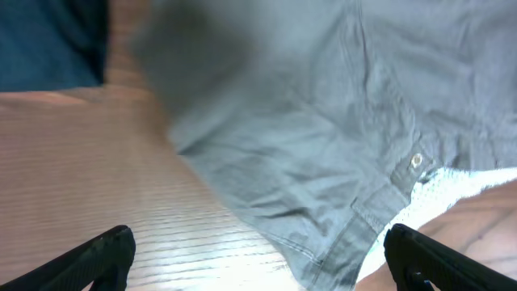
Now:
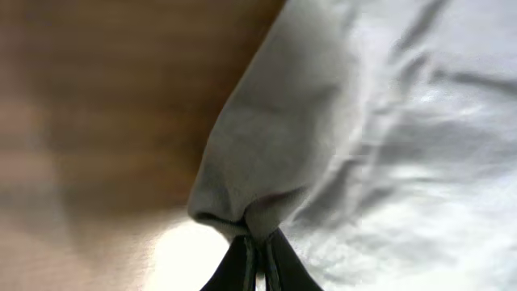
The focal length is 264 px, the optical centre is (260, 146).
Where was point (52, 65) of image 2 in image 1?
[186, 52]
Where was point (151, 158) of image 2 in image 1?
[215, 84]
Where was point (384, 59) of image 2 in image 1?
[306, 47]
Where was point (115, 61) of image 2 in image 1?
[204, 50]
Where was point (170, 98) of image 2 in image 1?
[222, 62]
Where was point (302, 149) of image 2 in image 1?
[274, 83]
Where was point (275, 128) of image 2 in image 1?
[262, 74]
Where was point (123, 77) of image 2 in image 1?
[207, 55]
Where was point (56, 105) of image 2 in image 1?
[186, 64]
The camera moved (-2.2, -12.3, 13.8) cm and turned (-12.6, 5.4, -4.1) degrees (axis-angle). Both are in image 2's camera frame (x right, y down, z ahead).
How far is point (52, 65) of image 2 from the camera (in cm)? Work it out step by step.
Match in image 1: (186, 52)
Lens distortion: small
Corrected for the turn = (186, 52) rotated by (12.6, -5.4, 4.1) degrees = (158, -32)
Parallax in x = 158 − 52 = 106 px
Pixels from centre = 158 − 260 = -102 px
Depth = (focal length × move right − pixels from centre × move ahead) / parallax = (264 × (-2.2) − (-102) × 13.8) / 106 = (-580.8 − (-1407.6)) / 106 = 826.8 / 106 = 7.8 cm
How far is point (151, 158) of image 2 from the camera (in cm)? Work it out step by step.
Match in image 1: (215, 84)
Lens distortion: small
Corrected for the turn = (215, 84) rotated by (12.6, -5.4, 4.1) degrees = (191, 12)
Parallax in y = 12 − 158 = -146 px
Pixels from centre = 12 − 146 = -134 px
Depth = (focal length × move down − pixels from centre × move ahead) / parallax = (264 × (-12.3) − (-134) × 13.8) / (-146) = (-3247.2 − (-1849.2)) / (-146) = -1398 / (-146) = 9.6 cm
